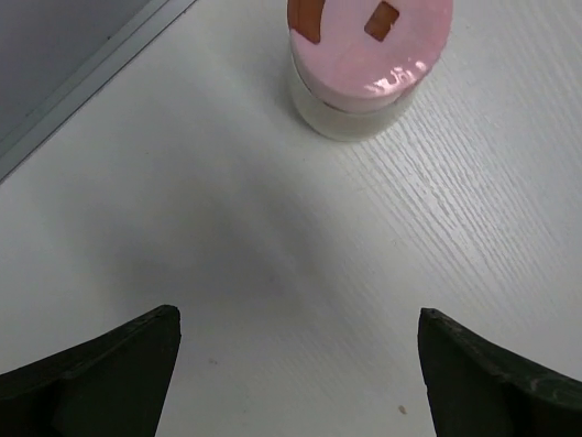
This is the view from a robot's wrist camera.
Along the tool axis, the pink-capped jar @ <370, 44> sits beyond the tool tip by 4.4 cm.
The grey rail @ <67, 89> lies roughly 19.4 cm from the fingertips.
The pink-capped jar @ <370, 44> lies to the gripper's right.
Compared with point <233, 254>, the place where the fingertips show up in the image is lower.
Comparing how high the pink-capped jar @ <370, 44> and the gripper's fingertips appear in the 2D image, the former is higher.
